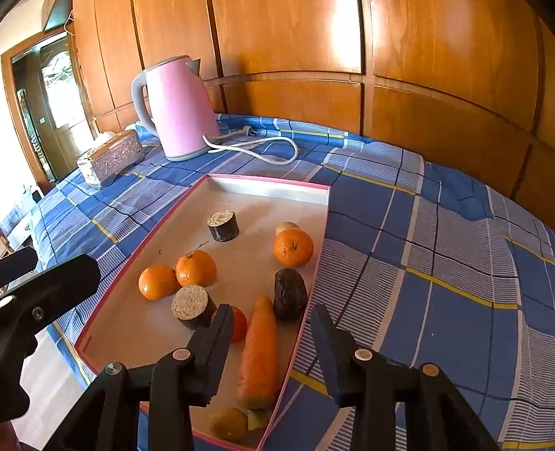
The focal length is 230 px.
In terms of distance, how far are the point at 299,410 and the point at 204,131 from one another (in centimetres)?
52.1

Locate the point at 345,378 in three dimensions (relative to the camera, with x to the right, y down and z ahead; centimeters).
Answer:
(2.3, 5.1, 6.4)

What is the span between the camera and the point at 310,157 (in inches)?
16.77

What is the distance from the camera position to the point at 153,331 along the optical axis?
0.181m

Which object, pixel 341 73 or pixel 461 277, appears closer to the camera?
pixel 461 277

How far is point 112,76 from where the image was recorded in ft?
2.359

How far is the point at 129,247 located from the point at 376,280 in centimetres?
31.7

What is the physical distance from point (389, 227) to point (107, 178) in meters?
0.622

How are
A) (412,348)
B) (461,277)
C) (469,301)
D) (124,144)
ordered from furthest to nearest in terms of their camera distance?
(124,144) → (461,277) → (469,301) → (412,348)

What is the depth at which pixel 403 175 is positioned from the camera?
0.349 meters

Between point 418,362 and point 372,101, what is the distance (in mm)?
469

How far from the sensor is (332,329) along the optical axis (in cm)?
9.0

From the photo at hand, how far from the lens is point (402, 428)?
0.105m

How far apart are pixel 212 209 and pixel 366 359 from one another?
28.7cm

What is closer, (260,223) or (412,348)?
(412,348)

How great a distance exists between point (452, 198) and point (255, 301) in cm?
35.0

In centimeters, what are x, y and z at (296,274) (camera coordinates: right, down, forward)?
(1.5, 3.9, 18.3)

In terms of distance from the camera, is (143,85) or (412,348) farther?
(143,85)

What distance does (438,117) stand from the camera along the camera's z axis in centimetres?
34.8

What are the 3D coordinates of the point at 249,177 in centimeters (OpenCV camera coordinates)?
(-4.0, -6.8, 32.9)

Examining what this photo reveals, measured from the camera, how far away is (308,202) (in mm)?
316

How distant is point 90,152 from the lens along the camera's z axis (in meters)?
0.445

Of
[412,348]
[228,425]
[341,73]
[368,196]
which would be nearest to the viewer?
[228,425]
